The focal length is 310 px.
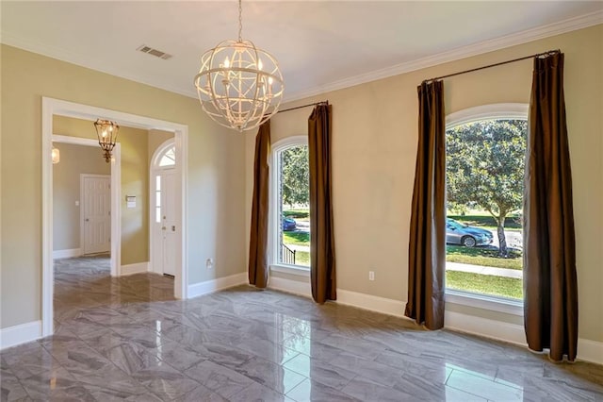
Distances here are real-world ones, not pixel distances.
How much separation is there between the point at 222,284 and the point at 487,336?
382 centimetres

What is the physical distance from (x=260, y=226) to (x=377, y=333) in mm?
2522

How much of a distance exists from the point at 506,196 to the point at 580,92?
1.14m

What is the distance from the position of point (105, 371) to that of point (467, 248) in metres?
3.90

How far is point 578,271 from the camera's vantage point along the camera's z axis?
9.55 feet

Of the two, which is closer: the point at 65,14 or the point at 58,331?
the point at 65,14

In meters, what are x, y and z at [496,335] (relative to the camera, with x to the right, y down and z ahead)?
(2.06, 1.42, 3.32)

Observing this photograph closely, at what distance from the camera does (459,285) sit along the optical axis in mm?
3686

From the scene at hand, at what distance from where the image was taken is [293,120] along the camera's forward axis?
5020mm

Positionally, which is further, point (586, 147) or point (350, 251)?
point (350, 251)

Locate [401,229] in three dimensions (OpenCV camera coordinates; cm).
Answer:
(126, 36, 395)

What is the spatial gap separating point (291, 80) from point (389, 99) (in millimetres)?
1376

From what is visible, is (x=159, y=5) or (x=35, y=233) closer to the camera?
(x=159, y=5)

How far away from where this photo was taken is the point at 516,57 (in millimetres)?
3203

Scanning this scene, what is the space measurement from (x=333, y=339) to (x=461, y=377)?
1.24 metres

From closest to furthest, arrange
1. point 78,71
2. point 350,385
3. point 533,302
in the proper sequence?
point 350,385 < point 533,302 < point 78,71

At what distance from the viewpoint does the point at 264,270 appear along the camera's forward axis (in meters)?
5.20

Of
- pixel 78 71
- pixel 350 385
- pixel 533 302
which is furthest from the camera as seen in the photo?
pixel 78 71

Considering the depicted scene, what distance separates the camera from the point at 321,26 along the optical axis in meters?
3.01

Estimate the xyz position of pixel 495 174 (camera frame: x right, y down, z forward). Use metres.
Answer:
(2.14, -0.30, 3.47)

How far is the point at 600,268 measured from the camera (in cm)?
283

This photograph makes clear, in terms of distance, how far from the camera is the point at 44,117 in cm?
339

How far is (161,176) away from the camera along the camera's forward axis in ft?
21.2
